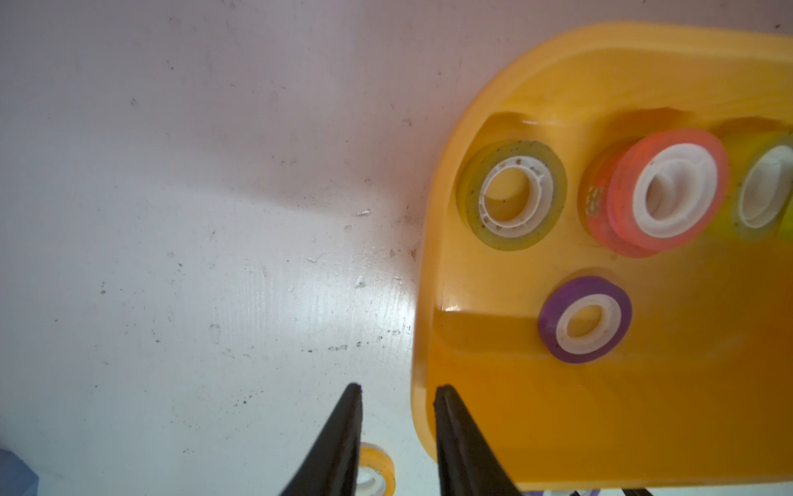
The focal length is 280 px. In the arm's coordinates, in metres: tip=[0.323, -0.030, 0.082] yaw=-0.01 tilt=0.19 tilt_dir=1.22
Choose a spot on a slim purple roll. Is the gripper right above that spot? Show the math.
Slim purple roll: pixel (590, 284)
Where the gripper would land: (388, 299)
Gap right in the image ≈ 0.117 m
Gap up in the image ≈ 0.009 m
Image right, in the arm's axes = (cos(yaw), sin(yaw)) = (cos(-0.01), sin(-0.01)) = (1.000, -0.010)
Image up, in the arm's axes = (-sin(yaw), cos(yaw)) = (0.010, 1.000)
Move = gap right × image right + gap up × image up = 0.117 × (1.000, -0.010) + 0.009 × (0.010, 1.000) = (0.117, 0.008) m
Target = tip + move = (0.323, -0.030) + (0.117, 0.008) = (0.440, -0.022) m
Length of the move = √(0.117² + 0.008²) = 0.117 m
Lined up (within 0.02 m)? 0.117 ≥ 0.02, so no
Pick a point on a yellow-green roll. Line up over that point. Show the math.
Yellow-green roll: pixel (510, 218)
Where the gripper would land: (388, 299)
Gap right in the image ≈ 0.065 m
Gap up in the image ≈ 0.047 m
Image right, in the arm's axes = (cos(yaw), sin(yaw)) = (cos(-0.01), sin(-0.01)) = (1.000, -0.010)
Image up, in the arm's axes = (-sin(yaw), cos(yaw)) = (0.010, 1.000)
Move = gap right × image right + gap up × image up = 0.065 × (1.000, -0.010) + 0.047 × (0.010, 1.000) = (0.065, 0.046) m
Target = tip + move = (0.323, -0.030) + (0.065, 0.046) = (0.388, 0.016) m
Length of the move = √(0.065² + 0.046²) = 0.080 m
Lined up to begin with (within 0.02 m)? 0.080 ≥ 0.02, so no
